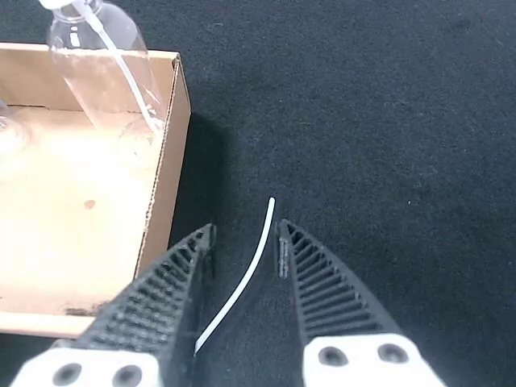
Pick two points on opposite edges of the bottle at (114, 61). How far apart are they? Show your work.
Real span ≈ 3.8 cm
Edges: (64, 78), (146, 51)
Apparent span = √((146 - 64)² + (78 - 51)²) = 86 px
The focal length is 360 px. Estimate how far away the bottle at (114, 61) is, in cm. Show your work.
Distance = focal length · real span / apparent span = 360 · 3.8 / 86 = 15.9 cm
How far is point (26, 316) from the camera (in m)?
0.151
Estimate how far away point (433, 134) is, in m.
0.237
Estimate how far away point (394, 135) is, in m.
0.237
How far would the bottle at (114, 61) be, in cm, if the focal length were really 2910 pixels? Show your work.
Distance = focal length · real span / apparent span = 2910 · 3.8 / 86 = 128.6 cm
